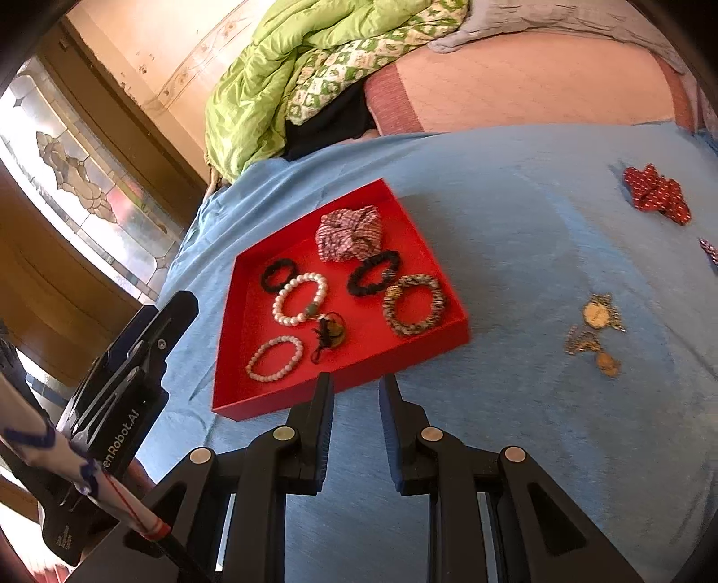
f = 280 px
Of the point at (297, 140) and the point at (390, 96), the shallower in depth is the point at (390, 96).
A string stretched from the point at (349, 128) to the point at (281, 383) would measure fifty-eight centimetres.
The point at (589, 268) has a depth from the camera of seventeen centimetres.
The image puts the point at (349, 128) at a depth of fifty-four centimetres.
The depth of the point at (288, 389) is twenty-one centimetres.
